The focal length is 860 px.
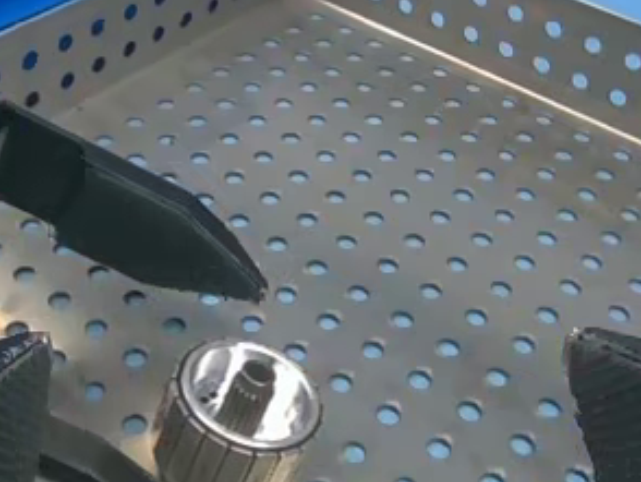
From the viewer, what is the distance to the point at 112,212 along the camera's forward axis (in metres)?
0.207

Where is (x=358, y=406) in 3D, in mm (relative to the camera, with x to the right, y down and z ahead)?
(10, 46, 241)

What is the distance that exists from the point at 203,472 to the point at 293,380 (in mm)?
31

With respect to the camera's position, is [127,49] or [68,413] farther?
[127,49]

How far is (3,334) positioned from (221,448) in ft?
0.268

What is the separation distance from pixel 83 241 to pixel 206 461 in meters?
0.062

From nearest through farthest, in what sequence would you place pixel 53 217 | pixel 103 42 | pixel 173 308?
pixel 53 217 < pixel 173 308 < pixel 103 42

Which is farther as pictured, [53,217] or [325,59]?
[325,59]

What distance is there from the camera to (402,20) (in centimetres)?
37.9

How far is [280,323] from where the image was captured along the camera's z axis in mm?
259

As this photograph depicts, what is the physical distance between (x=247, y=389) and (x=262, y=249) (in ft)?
0.289

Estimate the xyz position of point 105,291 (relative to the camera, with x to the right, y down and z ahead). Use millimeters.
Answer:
(-65, 15, 255)

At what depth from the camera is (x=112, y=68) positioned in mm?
330

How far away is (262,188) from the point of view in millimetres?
303

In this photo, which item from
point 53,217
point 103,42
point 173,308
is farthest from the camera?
point 103,42

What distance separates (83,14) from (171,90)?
4.8 centimetres

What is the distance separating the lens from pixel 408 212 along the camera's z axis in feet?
1.003

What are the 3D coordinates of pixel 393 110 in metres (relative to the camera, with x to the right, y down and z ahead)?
(0.028, -0.051, 0.347)

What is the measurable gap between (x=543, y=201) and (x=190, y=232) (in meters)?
0.156

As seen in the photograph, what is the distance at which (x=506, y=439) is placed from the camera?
240 mm

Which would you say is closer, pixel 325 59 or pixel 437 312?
pixel 437 312

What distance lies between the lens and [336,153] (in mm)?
323

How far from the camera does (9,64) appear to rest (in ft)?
0.933
